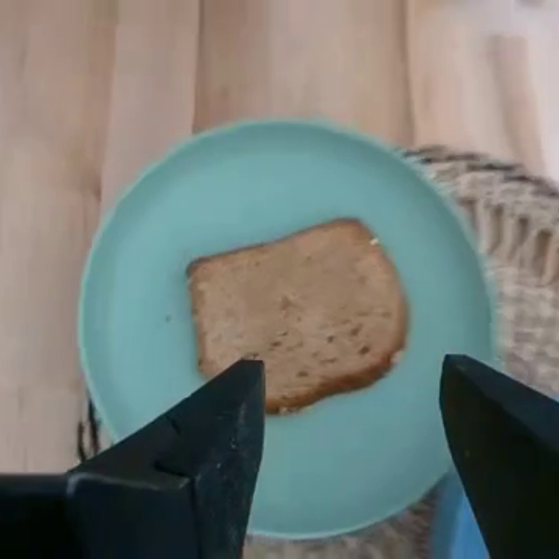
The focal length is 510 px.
The teal plate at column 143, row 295 has a depth from the camera of 23 centimeters.
The toast slice sits 14 centimeters from the gripper's fingertips.
Laterally, the teal plate lies away from the gripper tips by 9 centimeters left.
